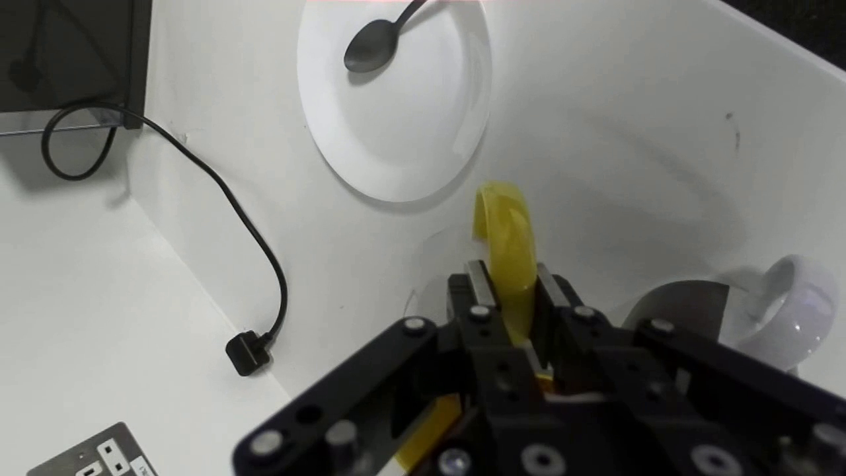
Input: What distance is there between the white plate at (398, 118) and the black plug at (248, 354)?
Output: Roughly 0.357 meters in a straight line.
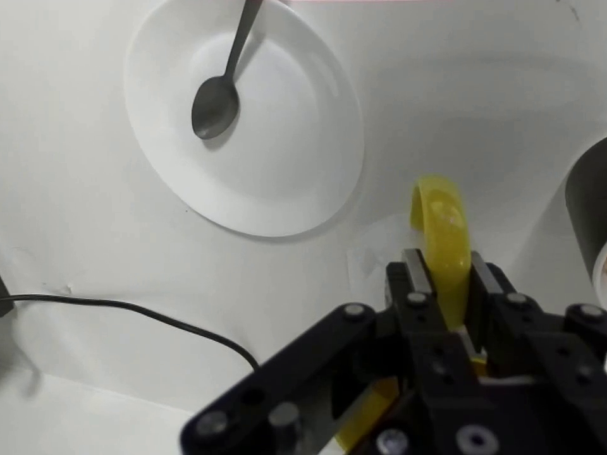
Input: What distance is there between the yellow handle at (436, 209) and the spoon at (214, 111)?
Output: Roughly 0.221 meters in a straight line.
